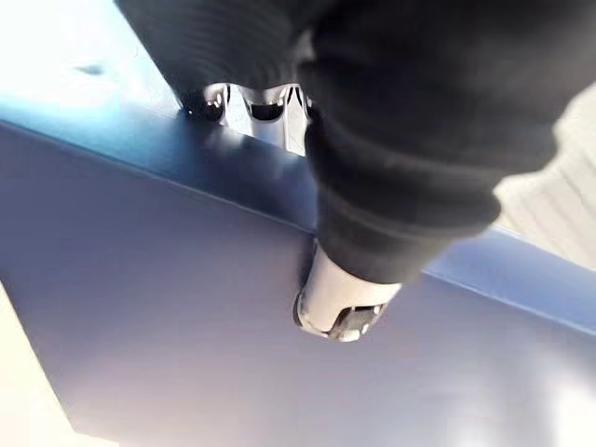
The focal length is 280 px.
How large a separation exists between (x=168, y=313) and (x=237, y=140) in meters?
0.078

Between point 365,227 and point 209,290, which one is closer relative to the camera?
point 365,227

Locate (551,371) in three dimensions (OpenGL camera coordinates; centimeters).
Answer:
(9.9, -5.6, -11.5)

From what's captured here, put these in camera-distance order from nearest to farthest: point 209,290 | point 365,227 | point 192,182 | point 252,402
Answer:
point 365,227 → point 192,182 → point 209,290 → point 252,402

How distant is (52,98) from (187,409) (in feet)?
0.558

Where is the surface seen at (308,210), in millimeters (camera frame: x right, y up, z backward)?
(0, 7, -94)

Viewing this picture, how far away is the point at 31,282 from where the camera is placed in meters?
0.119

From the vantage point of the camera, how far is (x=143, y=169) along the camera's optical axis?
84 mm

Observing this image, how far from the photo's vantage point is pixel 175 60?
0.251 ft

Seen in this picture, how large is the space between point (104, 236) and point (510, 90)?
0.117 meters

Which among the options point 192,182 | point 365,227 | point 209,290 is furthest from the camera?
point 209,290

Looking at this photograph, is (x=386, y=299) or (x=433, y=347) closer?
(x=386, y=299)

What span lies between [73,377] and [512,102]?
23.5 cm

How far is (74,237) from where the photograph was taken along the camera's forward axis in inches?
3.97

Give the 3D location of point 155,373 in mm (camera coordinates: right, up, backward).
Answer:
(-80, -74, -150)

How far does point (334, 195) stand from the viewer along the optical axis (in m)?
0.063

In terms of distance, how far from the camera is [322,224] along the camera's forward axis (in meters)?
0.075

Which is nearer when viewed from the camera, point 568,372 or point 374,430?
point 568,372

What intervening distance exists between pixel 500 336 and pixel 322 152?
3.98 inches

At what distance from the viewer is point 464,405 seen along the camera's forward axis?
144 millimetres

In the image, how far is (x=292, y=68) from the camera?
0.222 feet

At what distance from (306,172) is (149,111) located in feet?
0.208

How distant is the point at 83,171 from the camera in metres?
0.085
